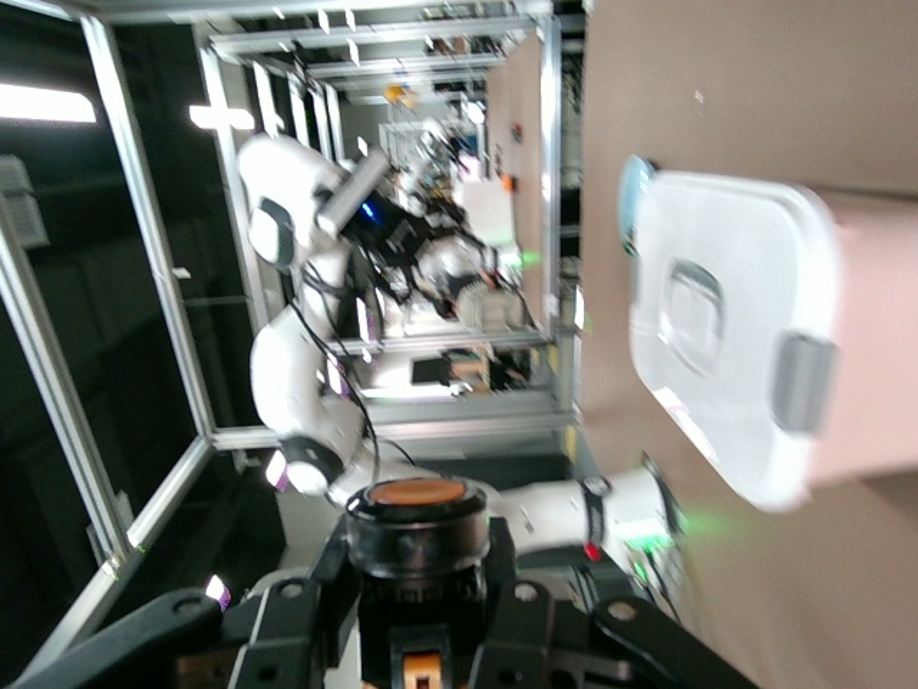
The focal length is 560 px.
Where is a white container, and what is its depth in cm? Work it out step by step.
Pixel: (776, 305)
Edges: (773, 184), (773, 510)
Span in the image = 510 - 184 = 326 px
Real span ≈ 21.9 cm
Depth = focal length × real span / span in the image = 560 × 21.9 / 326 = 37.6 cm
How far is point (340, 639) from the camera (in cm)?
12.8
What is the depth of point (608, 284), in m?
1.30
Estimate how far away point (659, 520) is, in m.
0.93
